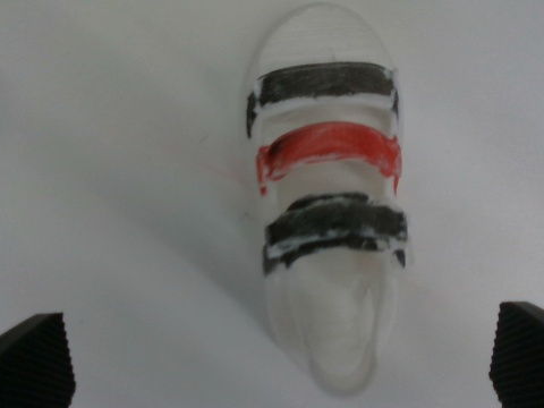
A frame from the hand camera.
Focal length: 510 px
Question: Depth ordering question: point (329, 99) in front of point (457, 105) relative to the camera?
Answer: Yes.

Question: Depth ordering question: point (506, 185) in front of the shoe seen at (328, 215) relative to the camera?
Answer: No.

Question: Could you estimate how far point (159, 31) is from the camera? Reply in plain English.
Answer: About 18.9 centimeters.

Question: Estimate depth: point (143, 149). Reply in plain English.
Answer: 19.3 centimeters.

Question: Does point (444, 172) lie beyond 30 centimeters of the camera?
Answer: No.

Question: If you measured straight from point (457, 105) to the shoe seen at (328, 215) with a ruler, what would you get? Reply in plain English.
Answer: Somewhere around 8.1 centimeters.

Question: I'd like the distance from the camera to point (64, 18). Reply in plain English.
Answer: Around 18.8 centimeters.

